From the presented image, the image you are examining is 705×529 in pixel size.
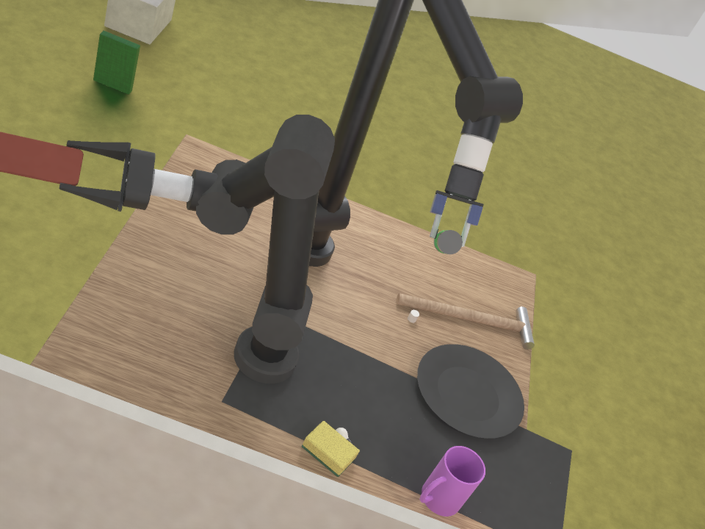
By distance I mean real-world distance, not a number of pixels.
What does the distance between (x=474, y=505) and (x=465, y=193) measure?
0.586 m

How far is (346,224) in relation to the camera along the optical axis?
190.2 centimetres

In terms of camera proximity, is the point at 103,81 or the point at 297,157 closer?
the point at 297,157

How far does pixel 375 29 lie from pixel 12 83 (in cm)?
245.4

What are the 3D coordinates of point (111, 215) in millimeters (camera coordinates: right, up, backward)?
(-894, 181, -3218)

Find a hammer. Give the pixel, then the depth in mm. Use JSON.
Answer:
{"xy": [475, 316], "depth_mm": 1974}

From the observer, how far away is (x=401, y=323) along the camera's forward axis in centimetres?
191.2

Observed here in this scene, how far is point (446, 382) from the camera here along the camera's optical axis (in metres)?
1.823

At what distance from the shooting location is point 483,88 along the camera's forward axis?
1480 mm

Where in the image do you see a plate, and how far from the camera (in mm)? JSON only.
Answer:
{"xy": [471, 391], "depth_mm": 1828}

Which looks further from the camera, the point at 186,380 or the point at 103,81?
the point at 103,81

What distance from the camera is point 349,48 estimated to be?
15.381 feet

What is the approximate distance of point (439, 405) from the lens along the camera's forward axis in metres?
1.763

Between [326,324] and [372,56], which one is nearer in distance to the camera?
[372,56]

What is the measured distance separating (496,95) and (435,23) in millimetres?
172

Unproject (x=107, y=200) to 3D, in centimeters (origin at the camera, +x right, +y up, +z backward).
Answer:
(-41.6, 10.8, -147.6)

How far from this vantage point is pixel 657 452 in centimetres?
326.1

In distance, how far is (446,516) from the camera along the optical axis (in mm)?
1589

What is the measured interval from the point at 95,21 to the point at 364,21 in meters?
1.572
